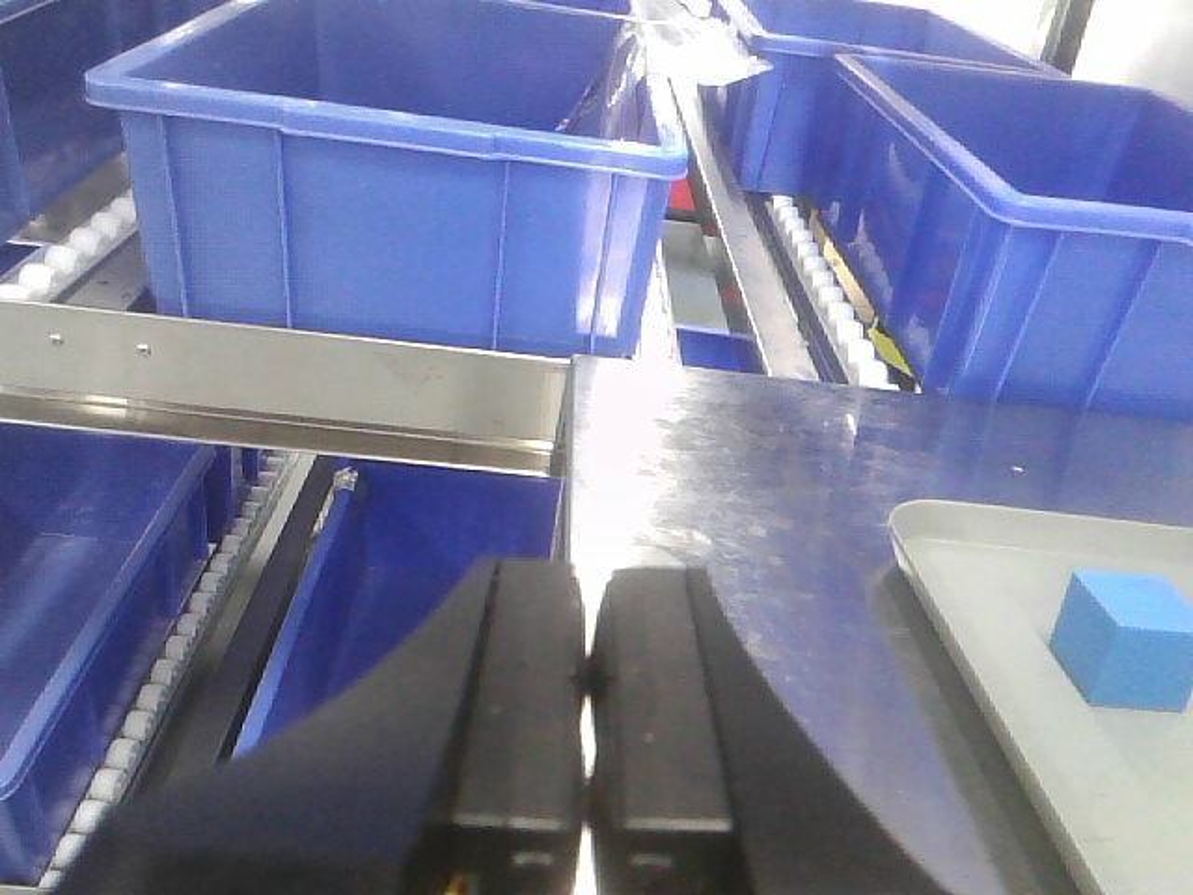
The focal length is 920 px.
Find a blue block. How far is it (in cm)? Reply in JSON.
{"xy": [1123, 640], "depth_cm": 32.6}
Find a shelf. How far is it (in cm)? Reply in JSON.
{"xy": [282, 383], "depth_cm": 63.0}
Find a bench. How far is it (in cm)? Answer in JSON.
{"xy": [746, 506], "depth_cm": 45.5}
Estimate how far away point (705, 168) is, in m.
1.041
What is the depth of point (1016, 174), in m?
0.932
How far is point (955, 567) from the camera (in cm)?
41.4
